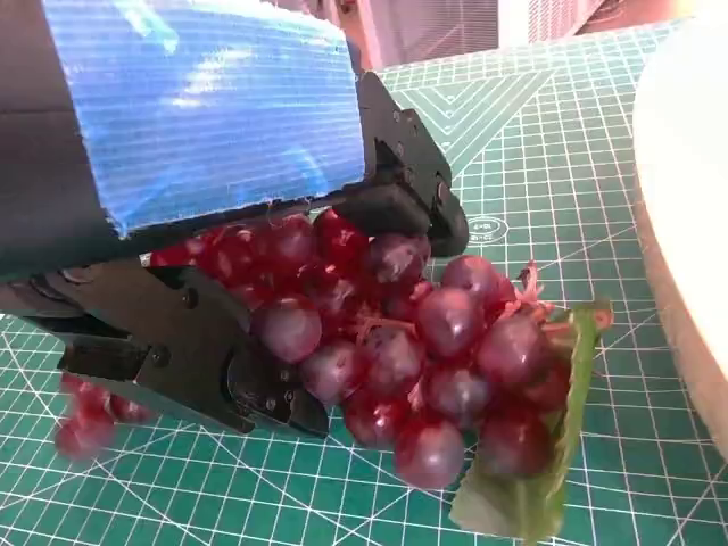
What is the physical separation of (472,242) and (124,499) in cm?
16.1

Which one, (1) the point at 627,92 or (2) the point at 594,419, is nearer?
(2) the point at 594,419

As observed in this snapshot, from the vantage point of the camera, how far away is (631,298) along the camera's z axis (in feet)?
0.506

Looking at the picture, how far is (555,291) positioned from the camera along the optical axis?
0.536ft

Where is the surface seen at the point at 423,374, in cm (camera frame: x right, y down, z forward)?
(1.7, 2.7, 12.1)

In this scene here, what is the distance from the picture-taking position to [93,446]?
6.31 inches

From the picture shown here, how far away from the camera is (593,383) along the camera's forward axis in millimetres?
137

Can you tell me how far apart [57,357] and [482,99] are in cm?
27.0

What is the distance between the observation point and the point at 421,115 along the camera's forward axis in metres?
0.279

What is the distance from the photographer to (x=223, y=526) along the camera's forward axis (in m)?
0.134

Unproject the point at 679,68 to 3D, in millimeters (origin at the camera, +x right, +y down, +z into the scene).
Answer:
(99, -65, 138)

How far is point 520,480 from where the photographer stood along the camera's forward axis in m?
0.111

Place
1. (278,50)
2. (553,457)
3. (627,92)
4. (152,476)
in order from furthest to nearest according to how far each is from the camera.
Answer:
1. (627,92)
2. (152,476)
3. (553,457)
4. (278,50)

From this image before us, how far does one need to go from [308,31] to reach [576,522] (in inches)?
5.00

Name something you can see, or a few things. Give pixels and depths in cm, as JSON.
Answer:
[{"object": "dark red grapes", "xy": [398, 342], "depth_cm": 12.0}]

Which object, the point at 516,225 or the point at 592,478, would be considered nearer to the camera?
the point at 592,478

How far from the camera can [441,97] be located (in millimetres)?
290
